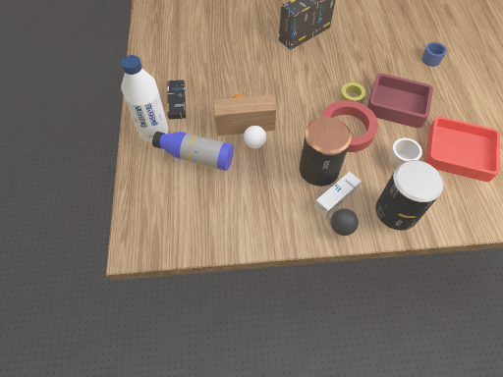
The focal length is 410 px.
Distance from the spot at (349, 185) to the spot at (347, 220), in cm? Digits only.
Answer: 8
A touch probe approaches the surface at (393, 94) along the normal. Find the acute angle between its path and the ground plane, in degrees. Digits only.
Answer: 89
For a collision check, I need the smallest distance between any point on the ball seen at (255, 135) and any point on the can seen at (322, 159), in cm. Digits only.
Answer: 7
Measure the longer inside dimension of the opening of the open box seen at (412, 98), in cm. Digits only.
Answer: 10
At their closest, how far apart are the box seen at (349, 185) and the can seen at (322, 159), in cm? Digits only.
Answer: 1
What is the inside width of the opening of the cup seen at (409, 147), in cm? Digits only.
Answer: 4
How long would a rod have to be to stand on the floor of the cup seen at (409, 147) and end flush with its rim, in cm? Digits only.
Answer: 4
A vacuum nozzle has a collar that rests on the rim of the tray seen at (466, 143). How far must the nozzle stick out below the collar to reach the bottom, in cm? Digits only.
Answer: 2
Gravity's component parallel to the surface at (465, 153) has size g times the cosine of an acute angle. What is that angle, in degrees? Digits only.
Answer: 90
